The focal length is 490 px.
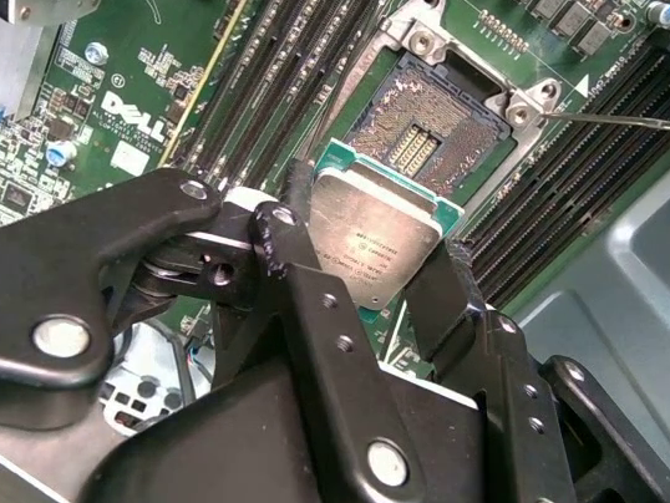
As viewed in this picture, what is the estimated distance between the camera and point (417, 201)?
0.147 meters

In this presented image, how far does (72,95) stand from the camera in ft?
0.625

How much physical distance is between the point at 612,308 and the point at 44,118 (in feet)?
0.780

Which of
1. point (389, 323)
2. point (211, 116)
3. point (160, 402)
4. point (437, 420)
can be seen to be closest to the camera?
point (437, 420)

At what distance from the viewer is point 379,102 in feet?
0.611

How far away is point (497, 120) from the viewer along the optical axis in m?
0.188

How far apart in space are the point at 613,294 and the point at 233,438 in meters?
0.179

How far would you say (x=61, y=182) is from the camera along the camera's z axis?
0.691 ft

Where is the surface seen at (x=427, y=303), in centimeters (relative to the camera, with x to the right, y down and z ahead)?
(2.7, 1.5, 14.3)

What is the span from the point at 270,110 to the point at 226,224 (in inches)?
3.58

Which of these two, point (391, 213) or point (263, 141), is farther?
point (263, 141)

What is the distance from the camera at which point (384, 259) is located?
0.152 meters

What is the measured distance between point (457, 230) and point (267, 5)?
4.60 inches

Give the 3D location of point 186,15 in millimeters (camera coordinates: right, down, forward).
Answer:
(-53, -85, 176)

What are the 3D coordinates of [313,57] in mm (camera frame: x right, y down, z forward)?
(-8, -71, 180)

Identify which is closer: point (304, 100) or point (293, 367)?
point (293, 367)

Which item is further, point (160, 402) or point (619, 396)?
point (160, 402)

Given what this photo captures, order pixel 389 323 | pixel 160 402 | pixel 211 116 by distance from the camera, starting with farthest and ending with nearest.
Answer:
pixel 160 402, pixel 389 323, pixel 211 116

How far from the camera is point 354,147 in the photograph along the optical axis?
0.194 meters

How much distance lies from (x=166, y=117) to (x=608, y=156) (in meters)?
0.177

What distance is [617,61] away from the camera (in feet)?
0.583

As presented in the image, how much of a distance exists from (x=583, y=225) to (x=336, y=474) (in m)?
0.185

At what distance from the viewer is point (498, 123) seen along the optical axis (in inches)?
7.43
